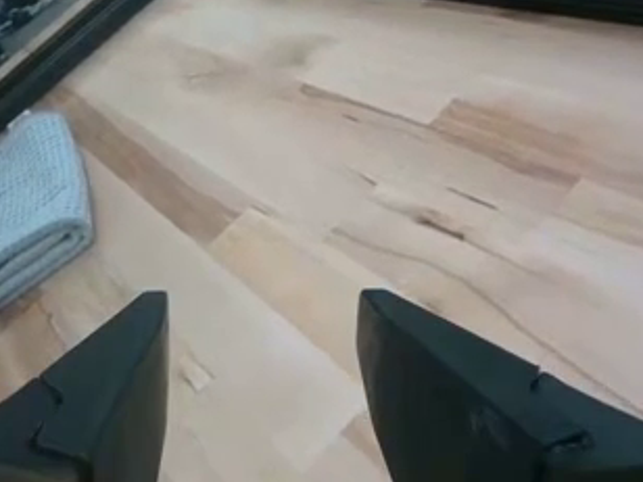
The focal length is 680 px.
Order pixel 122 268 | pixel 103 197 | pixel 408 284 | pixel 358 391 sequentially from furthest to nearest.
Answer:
1. pixel 103 197
2. pixel 122 268
3. pixel 408 284
4. pixel 358 391

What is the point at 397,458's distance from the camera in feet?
0.315

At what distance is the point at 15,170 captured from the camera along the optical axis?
1.728ft

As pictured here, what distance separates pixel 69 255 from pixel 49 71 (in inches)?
12.32

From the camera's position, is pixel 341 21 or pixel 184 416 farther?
pixel 341 21

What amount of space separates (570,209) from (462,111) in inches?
3.69

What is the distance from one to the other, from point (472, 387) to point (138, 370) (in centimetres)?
3.6

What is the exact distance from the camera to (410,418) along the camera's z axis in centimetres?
9.1

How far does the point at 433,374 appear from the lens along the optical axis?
8.4 centimetres

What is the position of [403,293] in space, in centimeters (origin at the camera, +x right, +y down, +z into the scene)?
(3.5, 2.3, 31.9)

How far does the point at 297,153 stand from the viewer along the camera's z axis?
41.6 cm

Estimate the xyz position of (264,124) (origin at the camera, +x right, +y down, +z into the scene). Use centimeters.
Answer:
(-3.9, -7.8, 45.2)

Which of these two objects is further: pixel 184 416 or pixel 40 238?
pixel 40 238

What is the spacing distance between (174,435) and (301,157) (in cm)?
18.0

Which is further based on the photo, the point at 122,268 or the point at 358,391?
the point at 122,268

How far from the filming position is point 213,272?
1.245ft

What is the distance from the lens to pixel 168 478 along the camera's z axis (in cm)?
30.4

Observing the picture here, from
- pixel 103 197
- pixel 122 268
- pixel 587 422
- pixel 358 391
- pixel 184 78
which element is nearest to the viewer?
pixel 587 422

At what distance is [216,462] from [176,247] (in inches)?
5.85

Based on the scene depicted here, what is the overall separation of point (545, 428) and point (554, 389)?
0.010m

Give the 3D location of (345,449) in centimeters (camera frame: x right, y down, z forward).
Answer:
(0.8, 8.3, 28.1)

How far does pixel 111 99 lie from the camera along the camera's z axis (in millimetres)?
583

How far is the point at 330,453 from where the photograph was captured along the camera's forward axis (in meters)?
0.282
